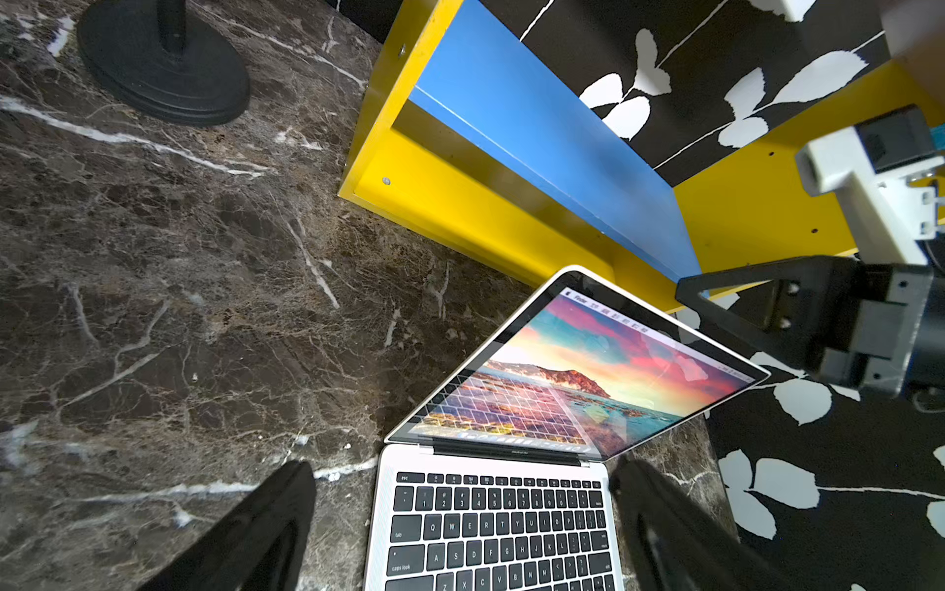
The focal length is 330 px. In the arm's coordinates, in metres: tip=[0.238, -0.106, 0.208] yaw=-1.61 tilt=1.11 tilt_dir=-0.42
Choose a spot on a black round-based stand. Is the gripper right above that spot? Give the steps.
Black round-based stand: pixel (159, 58)
Where the gripper would land: (298, 480)
Gap right in the image ≈ -0.171 m
Gap up in the image ≈ 0.273 m
Image right, in the arm's axes = (cos(yaw), sin(yaw)) = (cos(-1.61), sin(-1.61)) = (-0.039, -0.999)
Image up, in the arm's axes = (-sin(yaw), cos(yaw)) = (0.999, -0.039)
Move = gap right · image right + gap up · image up = -0.171 · (-0.039, -0.999) + 0.273 · (0.999, -0.039) = (0.279, 0.160) m
Goal = tip + move = (0.238, -0.106) + (0.279, 0.160) = (0.517, 0.054) m
Distance to move = √(0.279² + 0.160²) = 0.322 m
Lined up (within 0.02 m)? 0.322 ≥ 0.02, so no
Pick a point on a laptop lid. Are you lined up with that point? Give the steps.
Laptop lid: pixel (592, 372)
Where the gripper would land: (298, 480)
Gap right in the image ≈ 0.150 m
Gap up in the image ≈ 0.063 m
Image right, in the arm's axes = (cos(yaw), sin(yaw)) = (cos(-1.61), sin(-1.61)) = (-0.039, -0.999)
Image up, in the arm's axes = (-sin(yaw), cos(yaw)) = (0.999, -0.039)
Move = gap right · image right + gap up · image up = 0.150 · (-0.039, -0.999) + 0.063 · (0.999, -0.039) = (0.057, -0.152) m
Goal = tip + move = (0.238, -0.106) + (0.057, -0.152) = (0.295, -0.258) m
Distance to move = √(0.057² + (-0.152)²) = 0.162 m
Lined up (within 0.02 m)? 0.162 ≥ 0.02, so no
